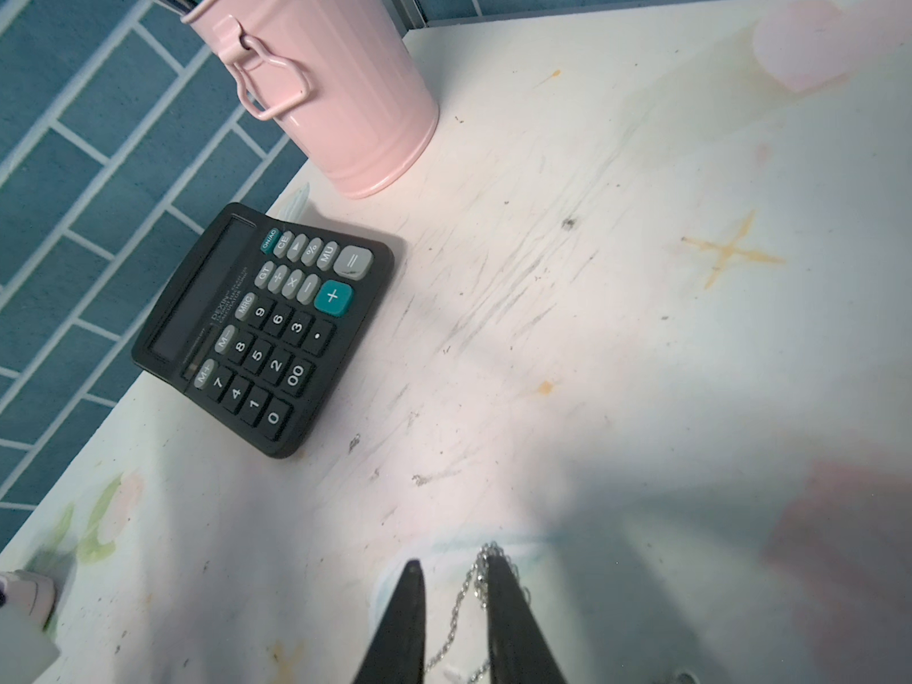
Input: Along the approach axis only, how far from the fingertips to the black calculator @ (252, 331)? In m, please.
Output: 0.139 meters
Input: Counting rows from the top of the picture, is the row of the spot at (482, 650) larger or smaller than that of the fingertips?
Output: larger
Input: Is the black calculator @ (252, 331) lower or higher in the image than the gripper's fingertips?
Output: higher
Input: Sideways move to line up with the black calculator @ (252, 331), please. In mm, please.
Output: 112 millimeters to the left
